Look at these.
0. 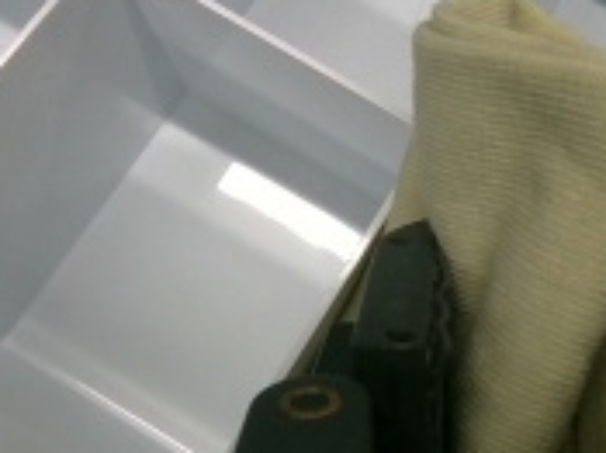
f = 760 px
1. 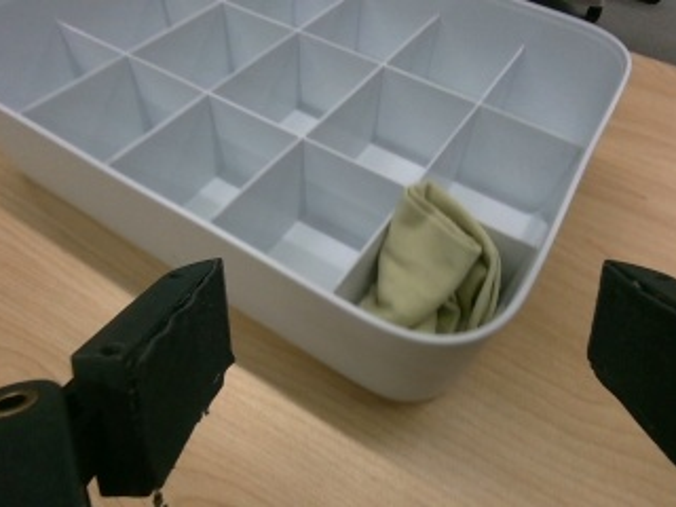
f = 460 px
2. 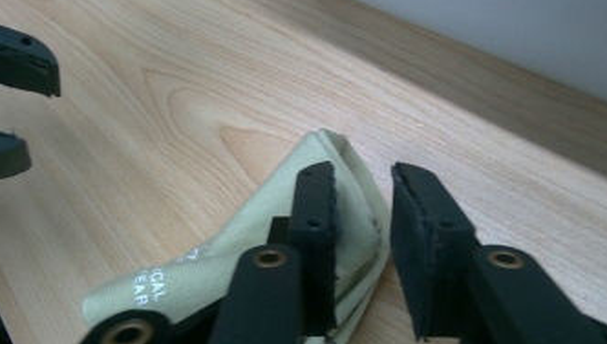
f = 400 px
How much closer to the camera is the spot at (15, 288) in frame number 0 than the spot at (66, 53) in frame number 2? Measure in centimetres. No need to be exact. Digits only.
9
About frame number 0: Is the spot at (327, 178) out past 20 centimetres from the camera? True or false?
false
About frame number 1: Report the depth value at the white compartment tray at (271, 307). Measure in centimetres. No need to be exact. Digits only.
19
